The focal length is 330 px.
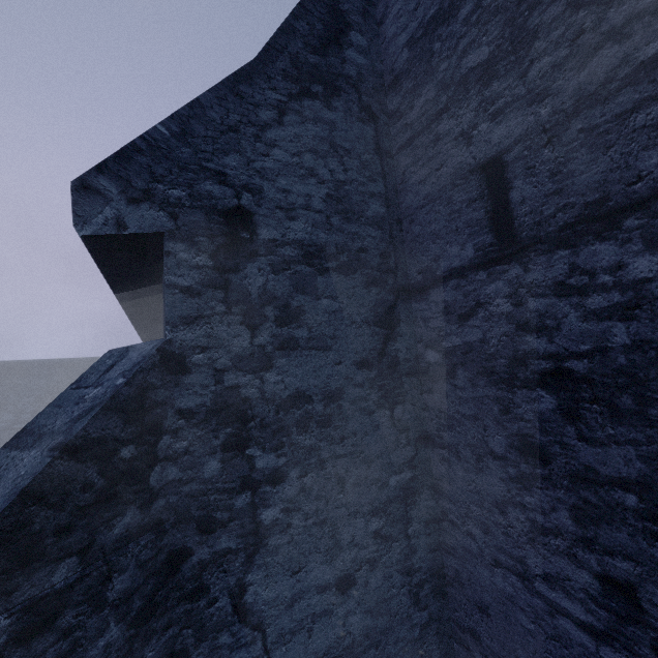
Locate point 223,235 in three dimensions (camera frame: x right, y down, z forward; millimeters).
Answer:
(-876, -783, 2764)

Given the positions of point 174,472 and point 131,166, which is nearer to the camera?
point 174,472

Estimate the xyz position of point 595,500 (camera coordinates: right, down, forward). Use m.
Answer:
(1.70, 1.09, 2.10)

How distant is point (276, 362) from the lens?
2.82m

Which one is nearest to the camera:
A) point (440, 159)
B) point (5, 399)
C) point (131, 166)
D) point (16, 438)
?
point (16, 438)

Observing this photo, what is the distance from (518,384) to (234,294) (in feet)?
7.73

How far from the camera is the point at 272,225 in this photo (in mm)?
2980

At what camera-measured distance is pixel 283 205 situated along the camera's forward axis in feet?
10.0

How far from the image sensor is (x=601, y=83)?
202cm

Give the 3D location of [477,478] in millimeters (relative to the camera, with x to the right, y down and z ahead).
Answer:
(1297, 1304, 2889)

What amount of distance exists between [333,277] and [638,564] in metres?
2.86

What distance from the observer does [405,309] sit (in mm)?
3529

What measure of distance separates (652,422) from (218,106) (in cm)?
387

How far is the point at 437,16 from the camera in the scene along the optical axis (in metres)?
3.17

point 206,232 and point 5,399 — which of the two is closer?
point 206,232

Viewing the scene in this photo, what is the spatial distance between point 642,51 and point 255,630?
14.7 ft

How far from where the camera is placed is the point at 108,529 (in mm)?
1960

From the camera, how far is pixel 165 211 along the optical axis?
2580 millimetres

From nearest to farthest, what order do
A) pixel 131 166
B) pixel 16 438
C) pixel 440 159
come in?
pixel 16 438, pixel 131 166, pixel 440 159

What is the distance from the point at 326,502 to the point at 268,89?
12.6ft

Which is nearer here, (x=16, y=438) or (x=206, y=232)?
(x=16, y=438)

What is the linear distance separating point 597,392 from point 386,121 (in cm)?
345

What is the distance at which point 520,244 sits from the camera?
8.18 ft
